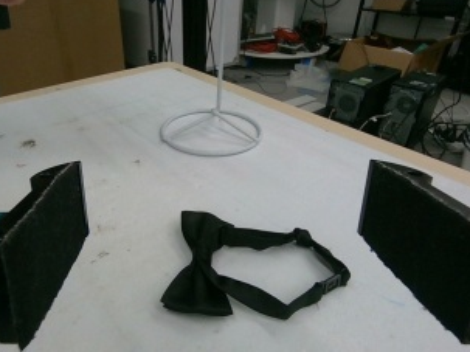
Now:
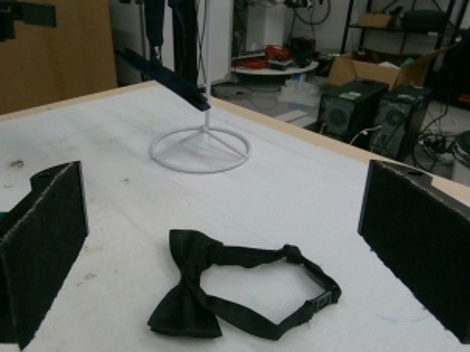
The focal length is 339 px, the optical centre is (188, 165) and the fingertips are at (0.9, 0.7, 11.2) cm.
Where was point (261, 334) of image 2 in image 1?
[271, 313]
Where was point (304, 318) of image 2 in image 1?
[313, 299]
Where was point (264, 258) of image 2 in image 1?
[274, 240]
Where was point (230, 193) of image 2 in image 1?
[241, 176]
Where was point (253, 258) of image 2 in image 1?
[264, 240]
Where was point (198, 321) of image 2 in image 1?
[209, 300]
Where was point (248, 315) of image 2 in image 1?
[259, 295]
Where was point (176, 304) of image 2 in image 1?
[188, 283]
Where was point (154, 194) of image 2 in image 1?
[165, 176]
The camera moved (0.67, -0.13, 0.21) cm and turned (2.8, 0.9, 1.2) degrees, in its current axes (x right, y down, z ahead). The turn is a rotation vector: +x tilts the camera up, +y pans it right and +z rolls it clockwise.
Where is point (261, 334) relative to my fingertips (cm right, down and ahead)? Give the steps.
Match in image 1: (271, 313)
Lens distortion: small
Without the rotation = (271, 313) rotated by (-2.8, -0.9, -1.2) degrees = (271, 331)
Shift in x = 271 - 261 = 10 px
Pixels from centre = 271 - 188 = 83 px
Depth = (focal length * move right - pixels from centre * move ahead) / shift = (339 * 0.67 - 83 * 0.21) / 10 = (227.13 - 17.43) / 10 = 209.7 / 10 = 21.0 cm
Right of the camera ≈ 4.6 cm
Down from the camera ≈ 10.6 cm
From the fingertips = (right, down, depth) - fingertips = (4.6, 10.6, 21.0) - (0.9, 0.7, 11.2) = (3.7, 9.9, 9.8) cm
Between the fingers? no
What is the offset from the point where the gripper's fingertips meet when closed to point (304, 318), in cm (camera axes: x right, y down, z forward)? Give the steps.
Match in image 1: (313, 299)
Lens distortion: small
Without the rotation = (313, 299) rotated by (-2.8, -0.9, -1.2) degrees = (312, 315)
Shift in x = 312 - 304 = 8 px, too small to triangulate
Estimated depth ≈ 22.4 cm
Right of the camera ≈ 7.8 cm
Down from the camera ≈ 10.3 cm
From the fingertips = (right, down, depth) - fingertips = (7.8, 10.3, 22.4) - (0.9, 0.7, 11.2) = (6.9, 9.6, 11.2) cm
Between the fingers? no
